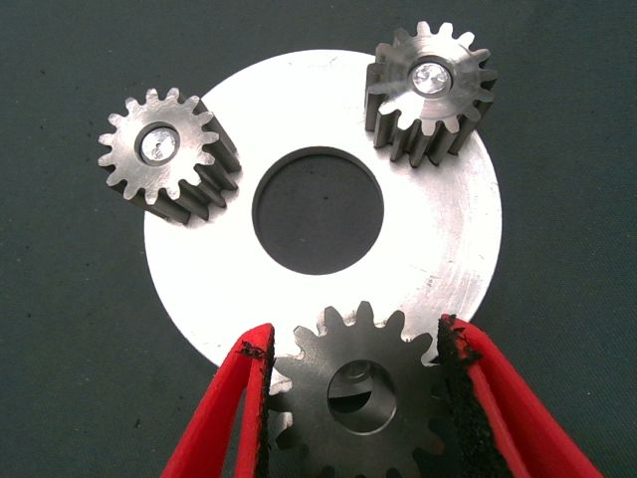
<question>Say whether point (301, 185) sits closer to the lens than point (362, 336) does. True or false?</question>
<answer>false</answer>
<question>If I'm looking through this camera, how far away is point (13, 298)? In inches, please.</question>
<answer>~5.9 inches</answer>
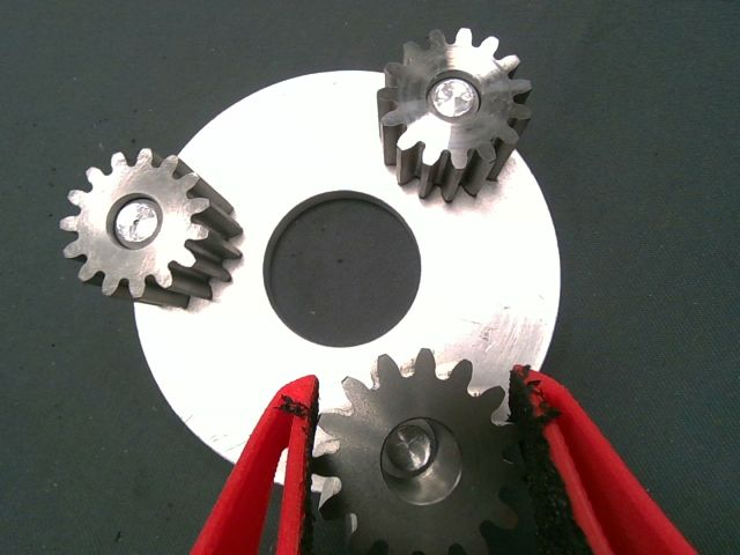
<question>Say whether point (405, 177) sits closer to the lens than point (125, 257) does. True or false?</question>
<answer>false</answer>
<question>If I'm looking through this camera, how far away is point (702, 431)? In inches, please.</question>
<answer>~5.3 inches</answer>
